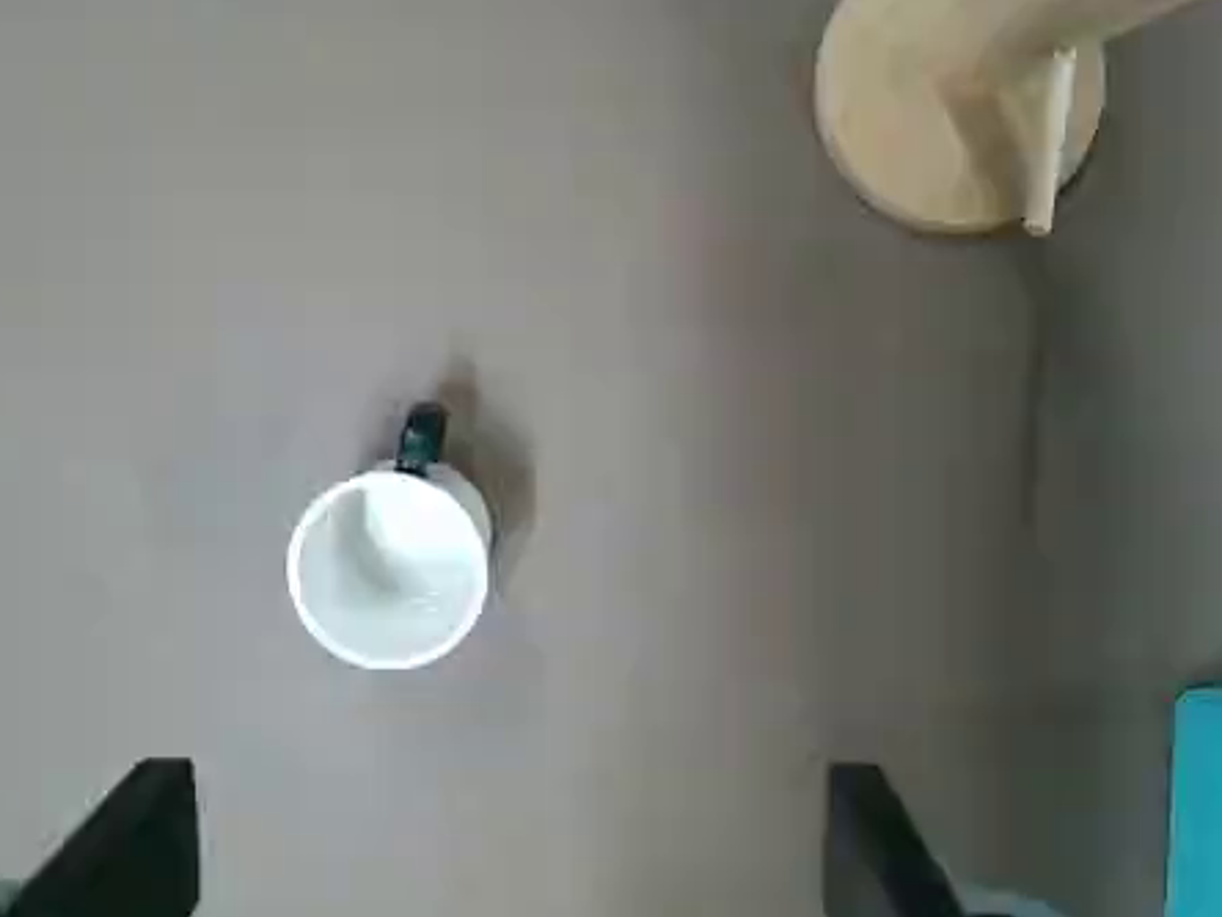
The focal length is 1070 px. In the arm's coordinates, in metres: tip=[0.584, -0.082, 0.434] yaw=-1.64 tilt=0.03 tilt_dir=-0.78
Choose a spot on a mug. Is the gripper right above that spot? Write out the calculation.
Mug: pixel (389, 565)
Going straight down, the gripper lands at: (555, 444)
Offset right in the picture ≈ -0.092 m
Offset up in the picture ≈ -0.069 m
Picture right, in the arm's axes = (cos(yaw), sin(yaw)) = (cos(-1.64), sin(-1.64)) = (-0.069, -0.998)
Picture up, in the arm's axes = (-sin(yaw), cos(yaw)) = (0.998, -0.069)
Move = offset right * picture right + offset up * picture up = -0.092 * (-0.069, -0.998) + (-0.069) * (0.998, -0.069) = (-0.063, 0.097) m
Target = tip + move = (0.584, -0.082) + (-0.063, 0.097) = (0.521, 0.015) m
Distance to move = sqrt((-0.063)^2 + 0.097^2) = 0.116 m
Lined up (within 0.02 m)? 0.116 >= 0.02, so no
